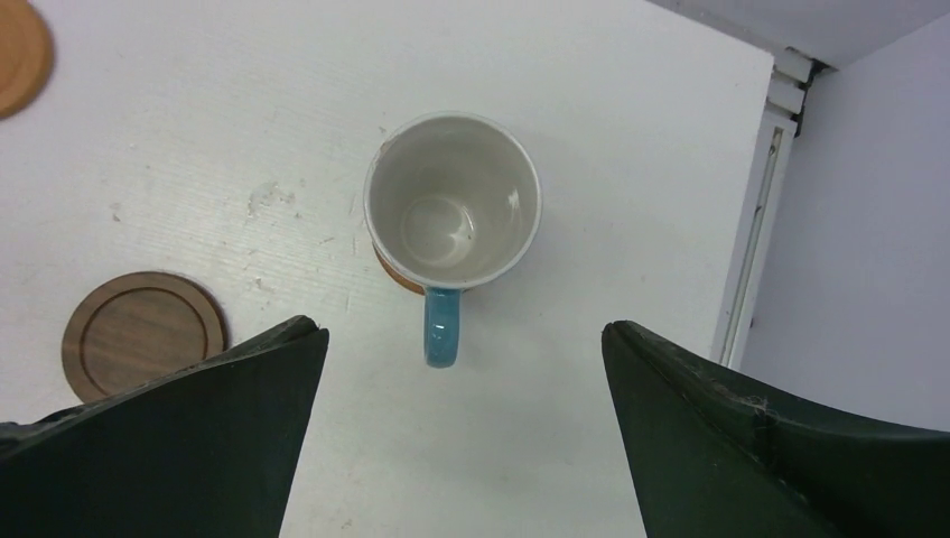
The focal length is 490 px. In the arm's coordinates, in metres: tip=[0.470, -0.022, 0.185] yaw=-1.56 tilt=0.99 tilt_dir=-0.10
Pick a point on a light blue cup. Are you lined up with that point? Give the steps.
Light blue cup: pixel (453, 187)
Going straight down, the gripper lands at: (433, 325)
Error right in the picture ≈ 0.017 m
Error up in the picture ≈ 0.082 m
Picture right, in the arm's axes = (cos(yaw), sin(yaw)) = (cos(-1.56), sin(-1.56)) = (0.011, -1.000)
Picture up, in the arm's axes = (-sin(yaw), cos(yaw)) = (1.000, 0.011)
Move = error right × picture right + error up × picture up = 0.017 × (0.011, -1.000) + 0.082 × (1.000, 0.011) = (0.082, -0.016) m
New position = tip + move = (0.470, -0.022) + (0.082, -0.016) = (0.552, -0.038) m
Length of the move = √(0.082² + (-0.016)²) = 0.084 m
Lined up (within 0.02 m)? 0.084 ≥ 0.02, so no
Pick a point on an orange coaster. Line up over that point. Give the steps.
Orange coaster: pixel (25, 33)
Going straight down, the gripper lands at: (433, 325)
Error right in the picture ≈ -0.242 m
Error up in the picture ≈ 0.176 m
Picture right, in the arm's axes = (cos(yaw), sin(yaw)) = (cos(-1.56), sin(-1.56)) = (0.011, -1.000)
Picture up, in the arm's axes = (-sin(yaw), cos(yaw)) = (1.000, 0.011)
Move = error right × picture right + error up × picture up = -0.242 × (0.011, -1.000) + 0.176 × (1.000, 0.011) = (0.173, 0.244) m
New position = tip + move = (0.470, -0.022) + (0.173, 0.244) = (0.643, 0.222) m
Length of the move = √(0.173² + 0.244²) = 0.299 m
Already lined up (within 0.02 m)? 0.299 ≥ 0.02, so no
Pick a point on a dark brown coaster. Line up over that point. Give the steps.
Dark brown coaster: pixel (147, 324)
Going straight down, the gripper lands at: (433, 325)
Error right in the picture ≈ -0.164 m
Error up in the picture ≈ -0.001 m
Picture right, in the arm's axes = (cos(yaw), sin(yaw)) = (cos(-1.56), sin(-1.56)) = (0.011, -1.000)
Picture up, in the arm's axes = (-sin(yaw), cos(yaw)) = (1.000, 0.011)
Move = error right × picture right + error up × picture up = -0.164 × (0.011, -1.000) + (-0.001) × (1.000, 0.011) = (-0.003, 0.164) m
New position = tip + move = (0.470, -0.022) + (-0.003, 0.164) = (0.467, 0.142) m
Length of the move = √((-0.003)² + 0.164²) = 0.164 m
Already lined up (within 0.02 m)? 0.164 ≥ 0.02, so no
